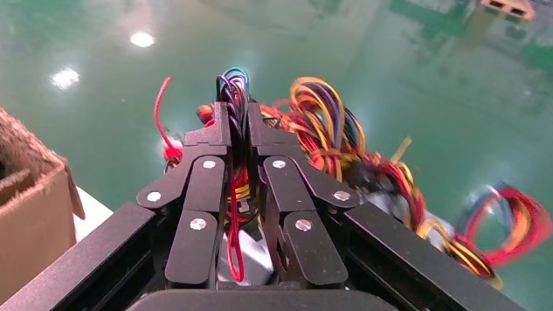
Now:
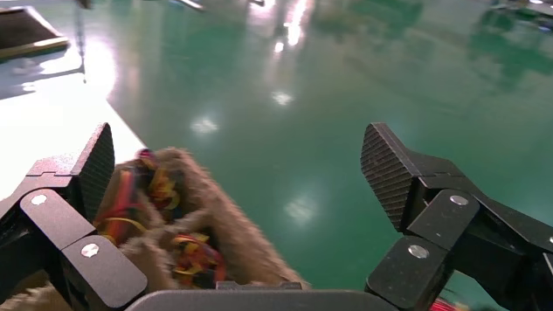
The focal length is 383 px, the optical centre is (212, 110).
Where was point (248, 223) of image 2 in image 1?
[12, 120]
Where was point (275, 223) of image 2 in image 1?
[124, 151]
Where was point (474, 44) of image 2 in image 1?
out of view
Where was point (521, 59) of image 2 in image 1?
out of view
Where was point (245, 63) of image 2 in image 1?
[85, 2]
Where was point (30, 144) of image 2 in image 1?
out of view
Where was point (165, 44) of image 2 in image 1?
out of view
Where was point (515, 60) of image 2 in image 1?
out of view
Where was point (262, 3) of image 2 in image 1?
out of view
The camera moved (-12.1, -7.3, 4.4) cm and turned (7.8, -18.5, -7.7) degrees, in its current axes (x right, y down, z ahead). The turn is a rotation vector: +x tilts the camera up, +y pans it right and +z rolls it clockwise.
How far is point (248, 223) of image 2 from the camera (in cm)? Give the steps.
Same point in image 1: (12, 120)
Lens distortion: small
With the camera's turn undone = (12, 120) rotated by (-7.8, 18.5, 7.7) degrees = (147, 153)
Shift in x = 147 − 248 = -101 px
Pixels from centre = 147 − 212 = -65 px
Depth = (focal length × move right − pixels from centre × move ahead) / shift = (383 × (-12.1) − (-65) × 4.4) / (-101) = (-4634.3 − (-286)) / (-101) = -4348.3 / (-101) = 43.1 cm
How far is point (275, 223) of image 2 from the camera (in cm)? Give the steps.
Same point in image 1: (124, 151)
Lens distortion: small
With the camera's turn undone = (124, 151) rotated by (-7.8, 18.5, 7.7) degrees = (240, 200)
Shift in x = 240 − 275 = -35 px
Pixels from centre = 240 − 212 = 28 px
Depth = (focal length × move right − pixels from centre × move ahead) / shift = (383 × (-12.1) − 28 × 4.4) / (-35) = (-4634.3 − 123.2) / (-35) = -4757.5 / (-35) = 135.9 cm
